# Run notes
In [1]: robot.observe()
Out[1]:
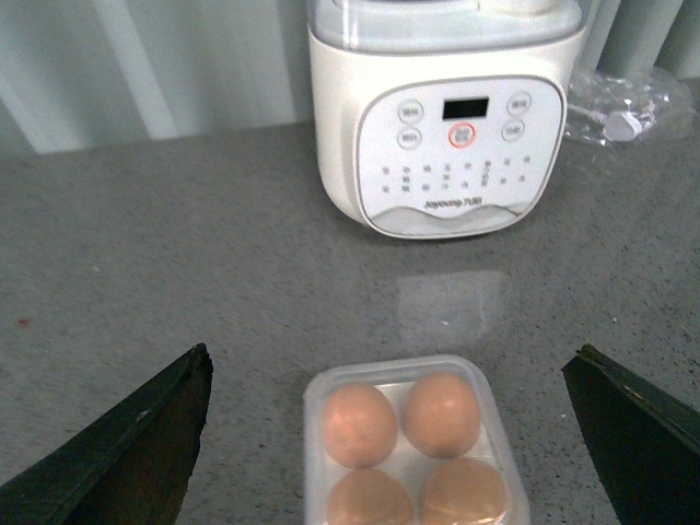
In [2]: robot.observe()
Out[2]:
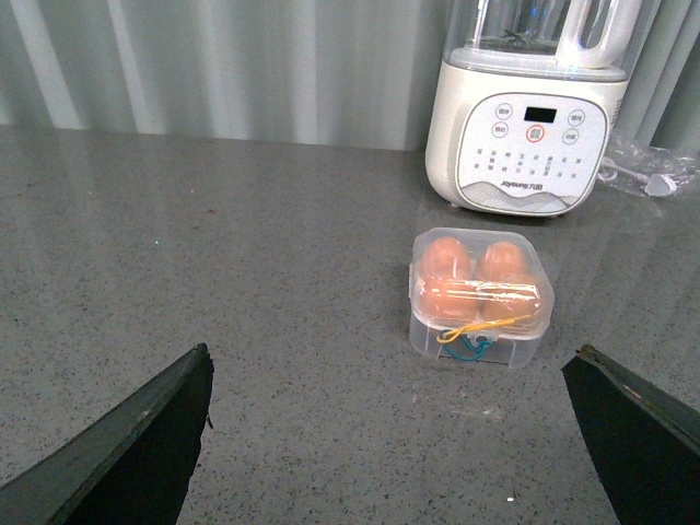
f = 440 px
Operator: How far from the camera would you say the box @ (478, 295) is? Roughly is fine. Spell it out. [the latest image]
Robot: three hundred five millimetres
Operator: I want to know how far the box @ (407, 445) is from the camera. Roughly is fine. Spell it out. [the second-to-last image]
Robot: two hundred twenty-five millimetres
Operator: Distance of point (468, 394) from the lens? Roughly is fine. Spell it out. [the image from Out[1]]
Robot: two hundred forty millimetres
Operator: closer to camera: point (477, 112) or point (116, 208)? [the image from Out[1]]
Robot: point (477, 112)
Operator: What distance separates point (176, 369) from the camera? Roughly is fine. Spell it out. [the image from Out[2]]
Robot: eighty-eight millimetres
